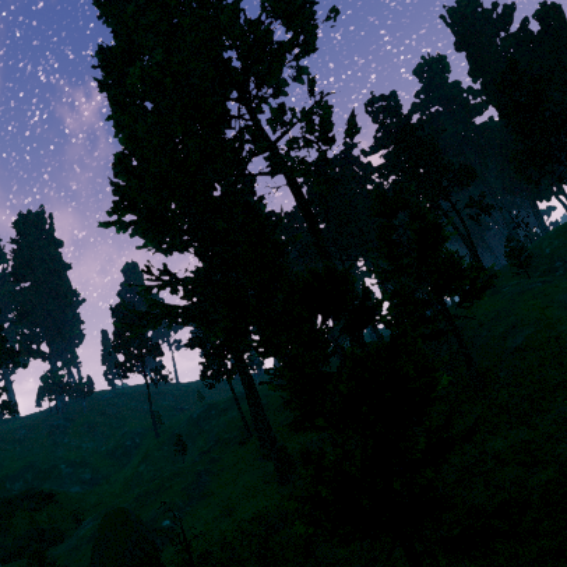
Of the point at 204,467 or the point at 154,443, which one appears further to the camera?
the point at 154,443

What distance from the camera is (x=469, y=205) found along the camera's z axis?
57.3 meters

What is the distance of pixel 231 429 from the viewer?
63226mm

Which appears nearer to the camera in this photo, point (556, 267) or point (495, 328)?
point (495, 328)

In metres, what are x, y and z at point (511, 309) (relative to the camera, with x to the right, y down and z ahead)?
(20.79, 2.50, 42.52)

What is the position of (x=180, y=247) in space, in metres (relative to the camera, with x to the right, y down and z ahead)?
(-13.94, -4.66, 59.41)

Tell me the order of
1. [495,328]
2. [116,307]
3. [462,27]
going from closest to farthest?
[495,328] → [116,307] → [462,27]

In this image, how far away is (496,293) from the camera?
166 feet

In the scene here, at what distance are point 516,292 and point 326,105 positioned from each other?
25.7 metres

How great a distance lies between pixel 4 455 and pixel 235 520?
2414 inches

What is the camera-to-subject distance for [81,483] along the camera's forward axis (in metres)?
65.0

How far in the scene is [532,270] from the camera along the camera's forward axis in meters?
59.3

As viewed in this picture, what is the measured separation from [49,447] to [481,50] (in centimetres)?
10056

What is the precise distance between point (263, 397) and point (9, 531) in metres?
37.8

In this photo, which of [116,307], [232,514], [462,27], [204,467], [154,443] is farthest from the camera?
[462,27]

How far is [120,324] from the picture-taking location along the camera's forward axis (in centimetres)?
4758

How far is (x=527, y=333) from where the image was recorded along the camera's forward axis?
36619 millimetres

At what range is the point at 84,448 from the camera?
248ft

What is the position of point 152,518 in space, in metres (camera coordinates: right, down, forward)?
(-11.91, 21.36, 38.71)

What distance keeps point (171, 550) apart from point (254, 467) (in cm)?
1362

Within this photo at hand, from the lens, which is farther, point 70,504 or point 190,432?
point 190,432

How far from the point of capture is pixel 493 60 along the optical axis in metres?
78.4

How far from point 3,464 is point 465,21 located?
358 feet
